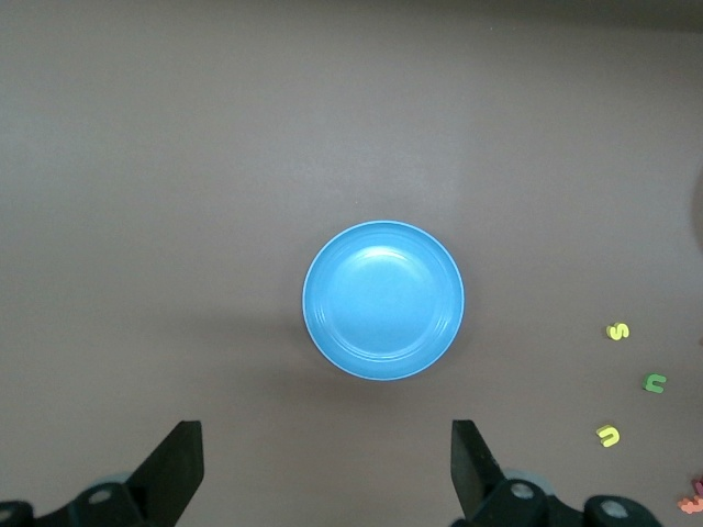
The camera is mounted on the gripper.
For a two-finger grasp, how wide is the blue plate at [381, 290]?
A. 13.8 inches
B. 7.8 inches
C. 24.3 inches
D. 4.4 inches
B
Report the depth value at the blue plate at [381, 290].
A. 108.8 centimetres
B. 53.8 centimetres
B
